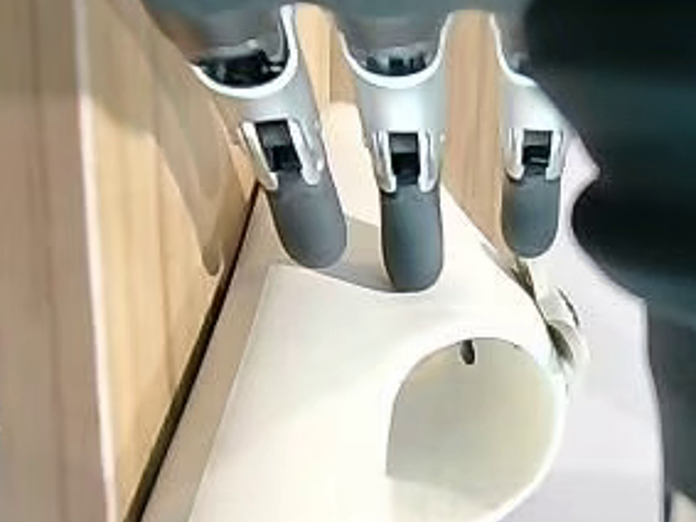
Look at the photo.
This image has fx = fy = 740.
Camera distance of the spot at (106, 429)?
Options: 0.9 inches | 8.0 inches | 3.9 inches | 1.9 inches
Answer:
3.9 inches
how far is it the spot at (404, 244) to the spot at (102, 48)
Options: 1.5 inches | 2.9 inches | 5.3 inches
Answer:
2.9 inches
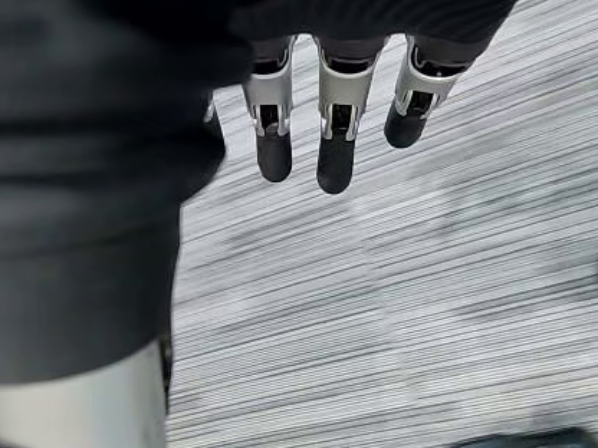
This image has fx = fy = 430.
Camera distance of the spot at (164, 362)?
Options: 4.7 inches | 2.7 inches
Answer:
2.7 inches
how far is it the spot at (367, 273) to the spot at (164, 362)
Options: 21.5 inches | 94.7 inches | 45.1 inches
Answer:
21.5 inches
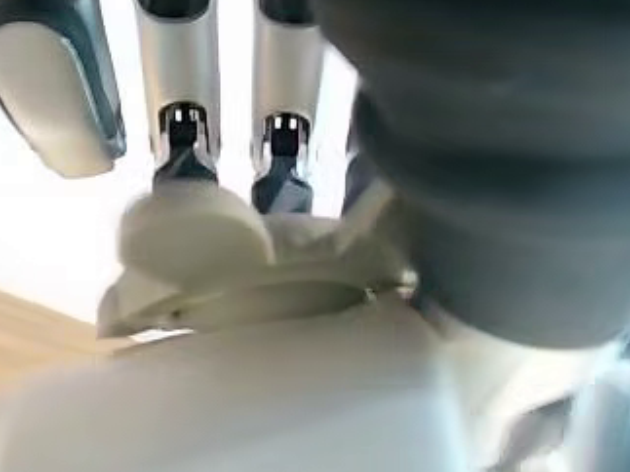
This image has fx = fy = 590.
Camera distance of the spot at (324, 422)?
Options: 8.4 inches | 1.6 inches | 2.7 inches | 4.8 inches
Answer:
2.7 inches
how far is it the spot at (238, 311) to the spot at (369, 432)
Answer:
1.1 inches
